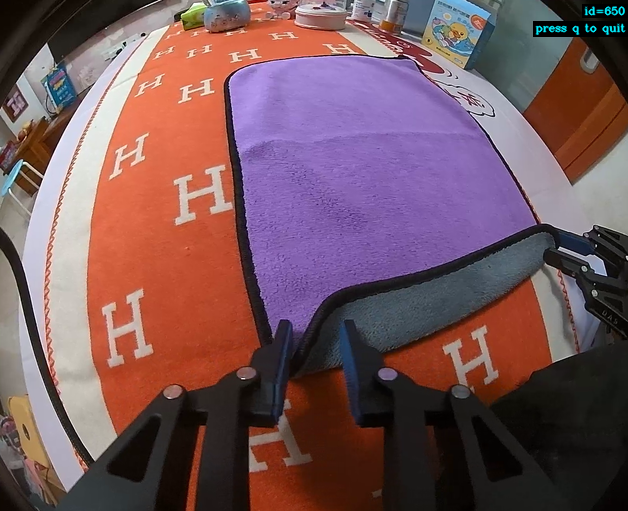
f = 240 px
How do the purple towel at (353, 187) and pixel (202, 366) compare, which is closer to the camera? pixel (202, 366)
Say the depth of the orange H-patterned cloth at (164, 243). 0.153 m
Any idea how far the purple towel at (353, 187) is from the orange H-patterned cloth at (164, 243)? 0.145 m
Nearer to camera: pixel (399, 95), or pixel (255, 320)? pixel (255, 320)
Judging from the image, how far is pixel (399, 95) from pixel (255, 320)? 0.279 m
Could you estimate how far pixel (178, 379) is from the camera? 0.121 m
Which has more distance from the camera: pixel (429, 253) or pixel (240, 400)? pixel (429, 253)
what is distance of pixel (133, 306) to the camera 0.134 m
